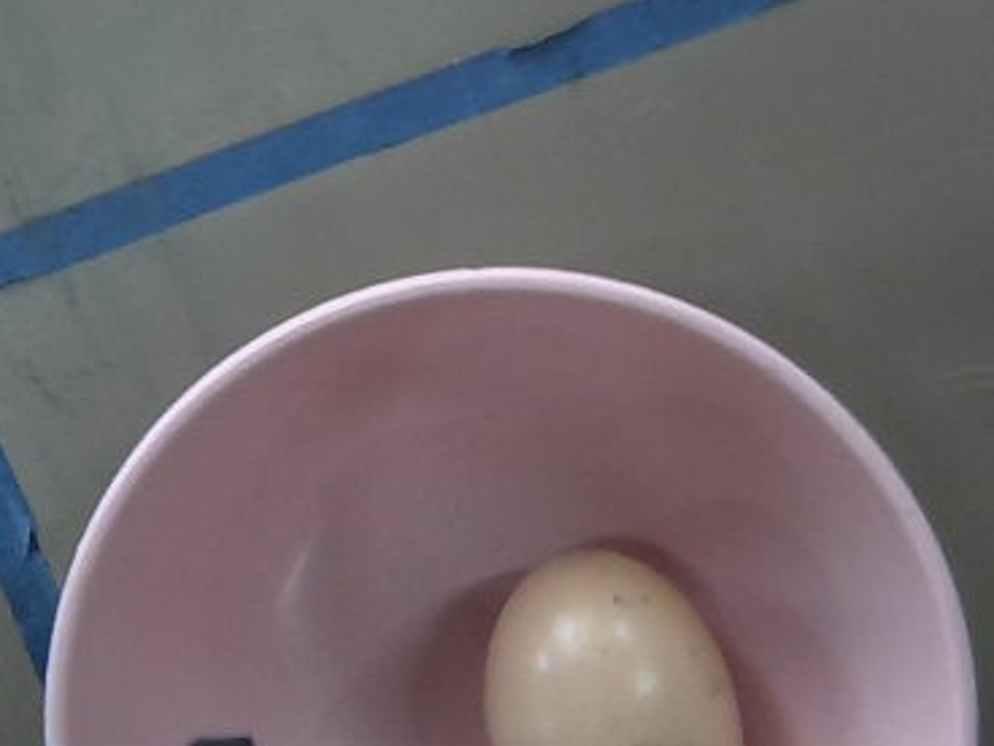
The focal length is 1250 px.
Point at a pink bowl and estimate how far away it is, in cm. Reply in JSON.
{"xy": [301, 555], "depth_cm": 22.7}
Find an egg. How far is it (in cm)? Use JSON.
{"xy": [614, 723], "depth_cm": 19.9}
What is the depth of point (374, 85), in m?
0.229
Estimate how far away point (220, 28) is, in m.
0.228
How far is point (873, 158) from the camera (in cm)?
22.9
